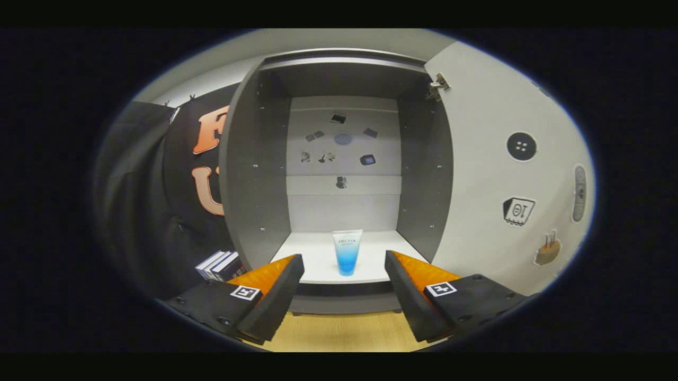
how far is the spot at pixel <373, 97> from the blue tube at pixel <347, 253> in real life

Close to 54.4 centimeters.

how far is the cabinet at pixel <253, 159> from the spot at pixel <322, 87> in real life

Close to 33.4 centimeters.

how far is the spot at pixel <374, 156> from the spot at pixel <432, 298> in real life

Close to 50.4 centimeters.

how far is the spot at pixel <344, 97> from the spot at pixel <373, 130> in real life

Close to 16.5 centimeters.

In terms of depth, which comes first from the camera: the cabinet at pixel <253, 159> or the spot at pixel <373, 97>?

Closer: the cabinet at pixel <253, 159>

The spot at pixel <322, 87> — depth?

That's 42.0 centimeters.

